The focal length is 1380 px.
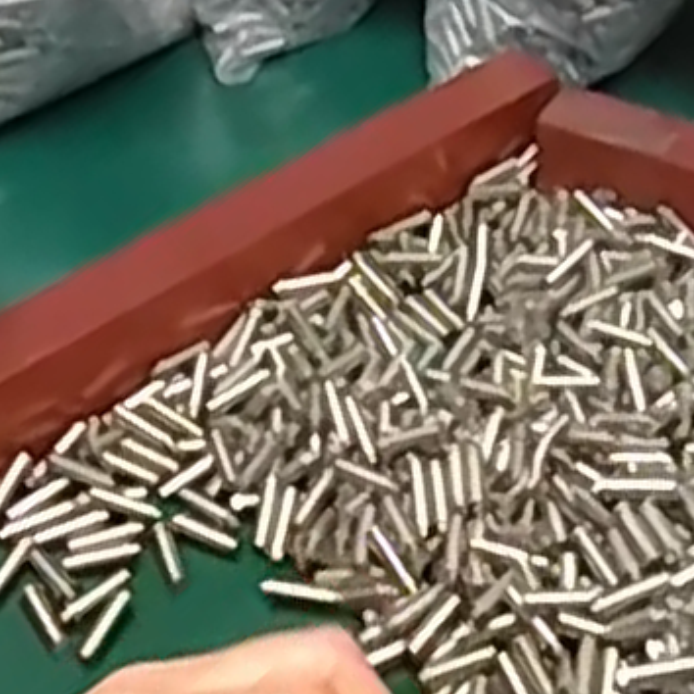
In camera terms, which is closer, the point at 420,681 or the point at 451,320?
the point at 420,681

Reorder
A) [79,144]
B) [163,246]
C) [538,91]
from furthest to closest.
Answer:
[79,144] > [538,91] > [163,246]

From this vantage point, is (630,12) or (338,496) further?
(630,12)

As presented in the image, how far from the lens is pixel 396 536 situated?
15.56 inches

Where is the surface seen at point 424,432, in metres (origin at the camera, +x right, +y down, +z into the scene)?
(0.023, 0.024, 0.407)

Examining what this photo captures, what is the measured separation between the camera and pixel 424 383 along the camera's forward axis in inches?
17.14

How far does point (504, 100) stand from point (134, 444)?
0.180 metres

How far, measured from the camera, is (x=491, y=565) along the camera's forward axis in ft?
1.221

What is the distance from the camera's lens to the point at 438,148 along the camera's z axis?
489mm

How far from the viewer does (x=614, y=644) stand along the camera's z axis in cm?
34.4

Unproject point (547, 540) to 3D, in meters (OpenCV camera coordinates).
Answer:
(0.053, 0.050, 0.370)

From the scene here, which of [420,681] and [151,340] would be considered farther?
[151,340]

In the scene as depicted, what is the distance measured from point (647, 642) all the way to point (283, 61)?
0.332 meters

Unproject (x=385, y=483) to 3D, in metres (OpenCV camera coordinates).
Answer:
(0.011, 0.038, 0.404)

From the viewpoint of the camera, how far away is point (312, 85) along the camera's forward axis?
0.591 metres

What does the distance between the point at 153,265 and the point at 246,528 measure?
0.087 metres

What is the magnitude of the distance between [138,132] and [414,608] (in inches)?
10.67

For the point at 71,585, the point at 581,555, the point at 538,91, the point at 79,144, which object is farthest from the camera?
the point at 79,144

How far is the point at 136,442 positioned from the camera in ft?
1.427

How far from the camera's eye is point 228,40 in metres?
0.580

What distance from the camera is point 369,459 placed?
40.9 centimetres

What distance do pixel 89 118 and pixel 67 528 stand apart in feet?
0.698

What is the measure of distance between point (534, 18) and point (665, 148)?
0.088 metres
